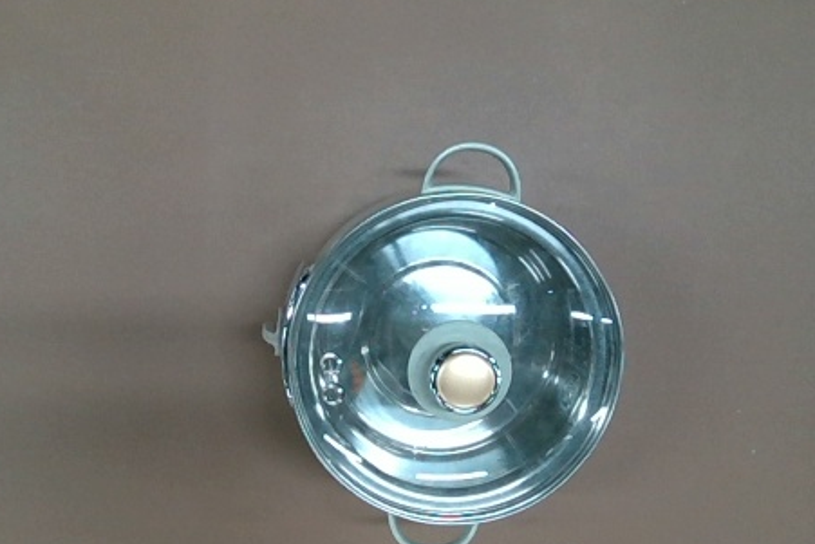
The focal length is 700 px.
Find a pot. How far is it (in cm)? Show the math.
Location: (447, 337)
Opposite edges: (320, 460), (587, 253)
Size in pixels = sqrt((587 - 320)^2 + (460 - 253)^2) = 338 px
Physical size ≈ 24.2 cm
Depth = focal length * physical size / size in pixels = 700 * 24.2 / 338 = 50.1 cm
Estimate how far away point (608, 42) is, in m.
0.601
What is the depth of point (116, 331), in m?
0.617
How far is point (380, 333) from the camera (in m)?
0.570
